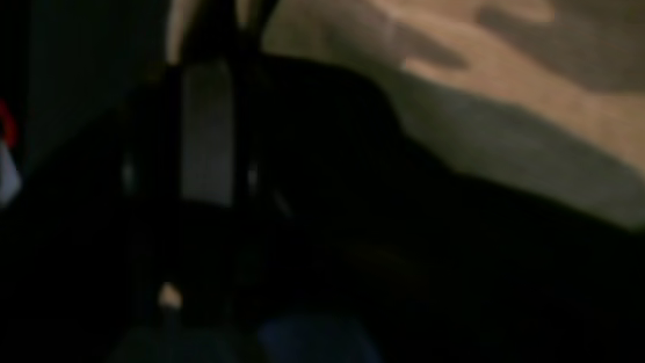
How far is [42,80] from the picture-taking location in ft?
1.35

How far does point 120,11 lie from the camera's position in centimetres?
25.4

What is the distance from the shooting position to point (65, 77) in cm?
35.3

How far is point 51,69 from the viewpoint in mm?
379

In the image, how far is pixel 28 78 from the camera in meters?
0.45

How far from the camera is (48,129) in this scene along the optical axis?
1.371ft
